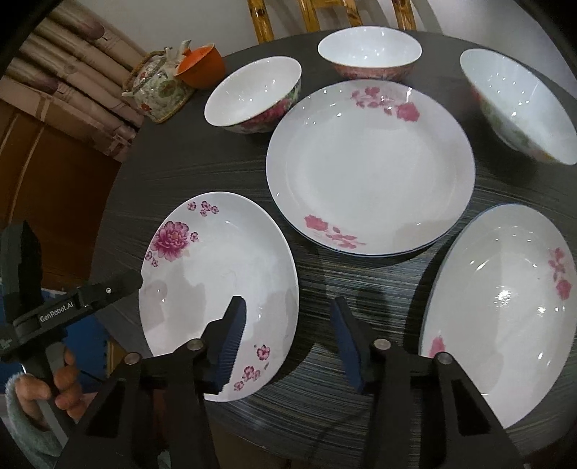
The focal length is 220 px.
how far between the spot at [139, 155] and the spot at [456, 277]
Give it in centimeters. 51.4 cm.
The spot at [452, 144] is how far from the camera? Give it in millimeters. 128 mm.
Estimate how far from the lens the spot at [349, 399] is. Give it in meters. 0.137 m.
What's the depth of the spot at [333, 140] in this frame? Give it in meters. 0.186 m.
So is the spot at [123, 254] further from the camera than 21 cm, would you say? Yes.
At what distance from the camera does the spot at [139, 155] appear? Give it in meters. 0.352 m.
